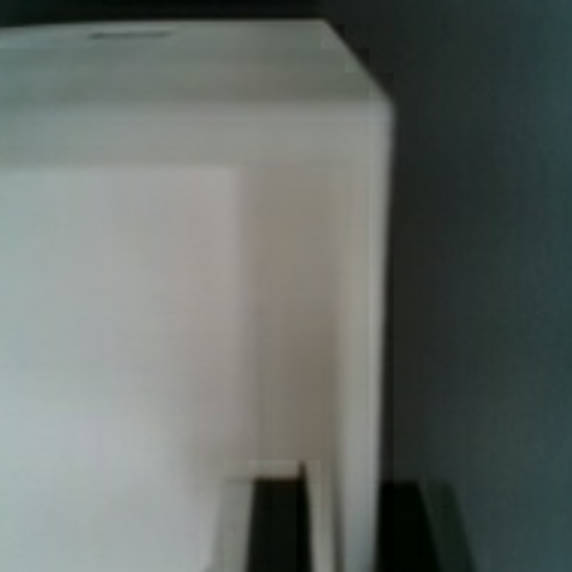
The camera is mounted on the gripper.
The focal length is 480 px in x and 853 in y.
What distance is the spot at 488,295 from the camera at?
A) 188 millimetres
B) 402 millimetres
A)

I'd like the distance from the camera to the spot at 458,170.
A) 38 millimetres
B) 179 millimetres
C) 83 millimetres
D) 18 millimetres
B)

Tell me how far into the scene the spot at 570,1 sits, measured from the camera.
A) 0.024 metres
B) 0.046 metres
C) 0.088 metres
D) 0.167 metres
D)

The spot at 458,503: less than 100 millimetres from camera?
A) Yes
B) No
B)

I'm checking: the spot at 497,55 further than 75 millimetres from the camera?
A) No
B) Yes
B)

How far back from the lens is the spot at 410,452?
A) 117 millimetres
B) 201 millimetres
B)

